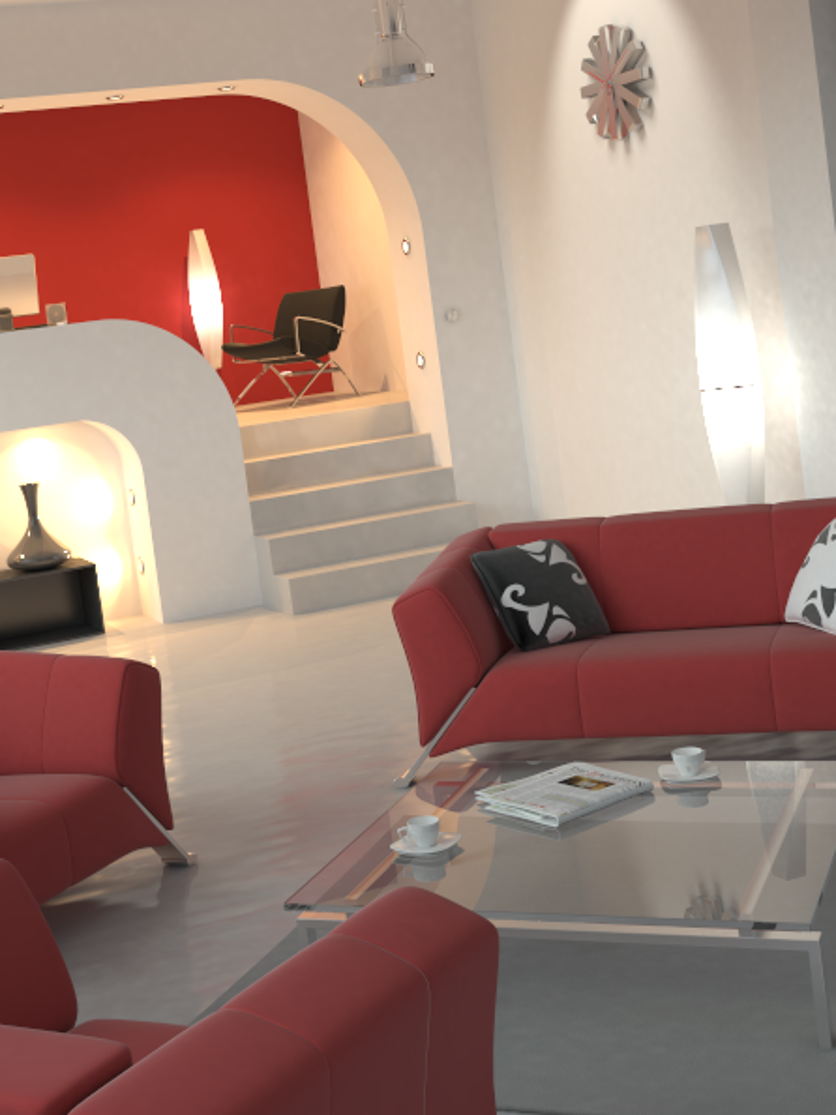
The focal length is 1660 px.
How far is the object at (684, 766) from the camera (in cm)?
432.4
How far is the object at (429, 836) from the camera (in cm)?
403.6
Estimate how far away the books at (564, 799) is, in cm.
428.0
